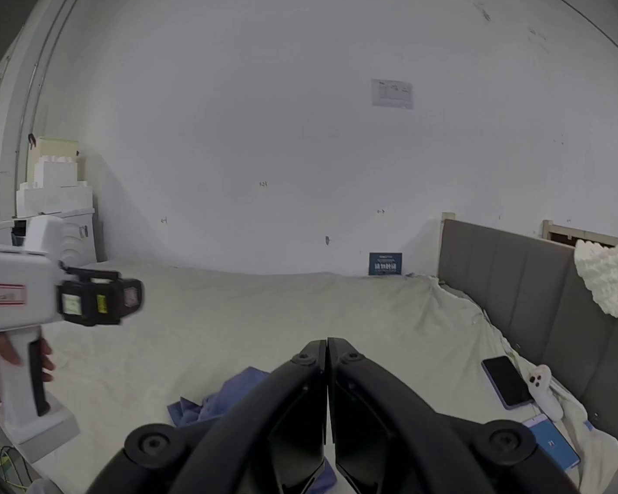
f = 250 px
Tell me how far into the scene point (444, 100) sits, measured from the camera.
[A] 54 centimeters
[B] 106 centimeters
[B] 106 centimeters
Estimate, in the real 3D scene, the distance from point (239, 286) to point (444, 100).
[A] 143 centimeters
[B] 272 centimeters
[A] 143 centimeters
What is the distance between the camera and point (239, 286)?
[A] 179 centimeters
[B] 63 centimeters
[C] 38 centimeters
[D] 106 centimeters
[D] 106 centimeters
depth check: point (501, 348) beyond point (418, 286)?
[A] No
[B] Yes
[A] No
Work out how far point (479, 180) is from the camera's viewpoint.
[A] 197 centimeters
[B] 112 centimeters
[C] 345 centimeters
[D] 64 centimeters
[B] 112 centimeters
Roughly how far is point (418, 286) from point (479, 180) in the actual scene?
[A] 330 centimeters
[B] 73 centimeters
[C] 155 centimeters
[B] 73 centimeters
